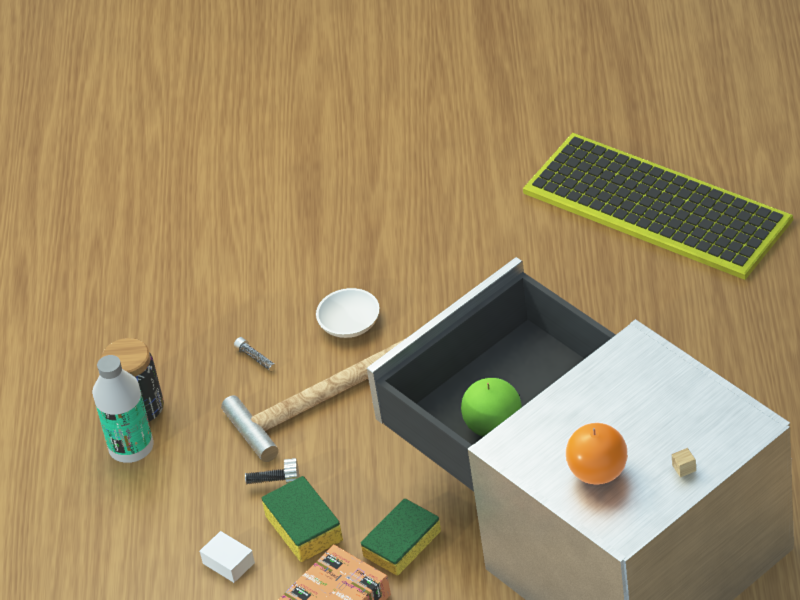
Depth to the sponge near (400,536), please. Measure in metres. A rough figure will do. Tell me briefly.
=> 3.7 metres, roughly.
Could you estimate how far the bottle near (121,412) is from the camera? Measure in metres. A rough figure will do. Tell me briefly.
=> Somewhere near 3.8 metres.
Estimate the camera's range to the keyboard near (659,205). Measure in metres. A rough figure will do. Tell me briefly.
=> 4.1 metres from the camera.
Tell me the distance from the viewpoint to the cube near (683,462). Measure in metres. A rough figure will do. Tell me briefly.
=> About 3.4 metres.
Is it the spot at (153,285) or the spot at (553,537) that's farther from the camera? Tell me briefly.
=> The spot at (153,285) sits farther back.
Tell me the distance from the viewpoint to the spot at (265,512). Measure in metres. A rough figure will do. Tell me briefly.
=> The camera is 3.8 metres from the spot at (265,512).
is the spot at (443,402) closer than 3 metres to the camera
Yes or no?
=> No.
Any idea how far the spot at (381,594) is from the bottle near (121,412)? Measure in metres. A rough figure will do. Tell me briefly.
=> Approximately 0.4 metres.
